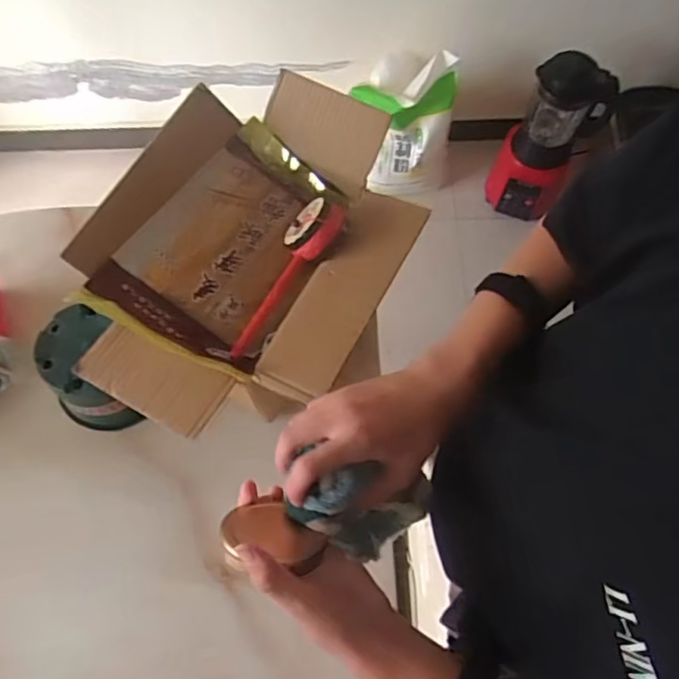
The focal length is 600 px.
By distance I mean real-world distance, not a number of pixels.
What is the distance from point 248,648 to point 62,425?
34.3cm

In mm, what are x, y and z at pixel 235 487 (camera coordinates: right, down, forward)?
(-125, 177, 716)

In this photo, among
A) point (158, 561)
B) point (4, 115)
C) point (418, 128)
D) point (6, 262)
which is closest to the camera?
point (158, 561)

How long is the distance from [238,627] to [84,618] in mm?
175

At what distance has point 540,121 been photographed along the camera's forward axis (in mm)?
1578

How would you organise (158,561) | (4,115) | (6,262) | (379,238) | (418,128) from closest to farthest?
1. (379,238)
2. (158,561)
3. (6,262)
4. (418,128)
5. (4,115)

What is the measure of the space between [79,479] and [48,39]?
1.314 m

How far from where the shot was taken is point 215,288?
0.618 m

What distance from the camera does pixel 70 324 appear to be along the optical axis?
0.686 metres

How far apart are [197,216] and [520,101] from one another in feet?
4.851

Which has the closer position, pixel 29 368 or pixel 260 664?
pixel 260 664

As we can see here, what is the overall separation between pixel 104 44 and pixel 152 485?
1317mm

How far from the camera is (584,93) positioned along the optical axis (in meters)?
1.423

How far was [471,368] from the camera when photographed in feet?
1.570

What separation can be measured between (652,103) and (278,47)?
1058 millimetres

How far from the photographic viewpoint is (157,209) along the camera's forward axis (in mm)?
638

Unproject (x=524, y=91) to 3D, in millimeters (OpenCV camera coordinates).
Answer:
(535, -717, 1733)

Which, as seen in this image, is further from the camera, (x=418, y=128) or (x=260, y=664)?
(x=418, y=128)

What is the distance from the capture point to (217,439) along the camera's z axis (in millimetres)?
728

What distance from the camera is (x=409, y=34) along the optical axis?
5.179 feet

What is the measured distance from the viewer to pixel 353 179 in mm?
678

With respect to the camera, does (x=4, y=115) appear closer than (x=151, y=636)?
No

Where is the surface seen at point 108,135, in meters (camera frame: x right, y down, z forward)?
(-0.699, -0.619, 1.819)
